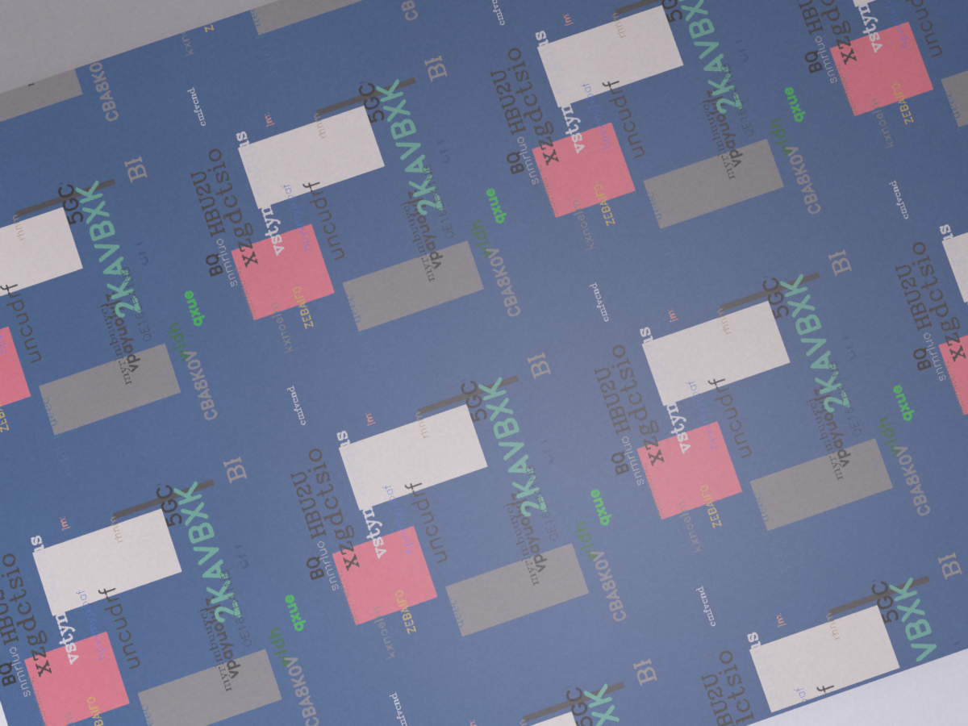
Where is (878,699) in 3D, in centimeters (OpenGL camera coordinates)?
(8.5, -7.2, -35.7)

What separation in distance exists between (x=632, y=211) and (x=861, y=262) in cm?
4.7

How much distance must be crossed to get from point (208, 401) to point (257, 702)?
0.060 m

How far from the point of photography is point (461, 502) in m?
0.327

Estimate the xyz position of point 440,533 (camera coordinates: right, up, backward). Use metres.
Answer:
(-0.009, -0.034, -0.327)

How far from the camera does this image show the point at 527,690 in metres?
0.325

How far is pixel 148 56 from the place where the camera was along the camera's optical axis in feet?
1.098

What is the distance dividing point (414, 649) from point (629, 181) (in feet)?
0.335

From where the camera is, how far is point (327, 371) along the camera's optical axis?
12.97 inches

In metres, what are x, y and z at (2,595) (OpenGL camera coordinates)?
(-0.095, -0.046, -0.326)

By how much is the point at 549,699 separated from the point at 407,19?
0.138 meters

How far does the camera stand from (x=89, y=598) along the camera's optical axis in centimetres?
32.6

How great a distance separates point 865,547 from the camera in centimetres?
32.7

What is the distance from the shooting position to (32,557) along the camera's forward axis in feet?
1.072

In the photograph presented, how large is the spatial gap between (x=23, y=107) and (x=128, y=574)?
9.6cm

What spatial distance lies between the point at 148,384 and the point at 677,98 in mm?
120

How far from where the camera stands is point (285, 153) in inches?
13.11

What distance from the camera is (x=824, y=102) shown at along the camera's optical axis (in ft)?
1.095
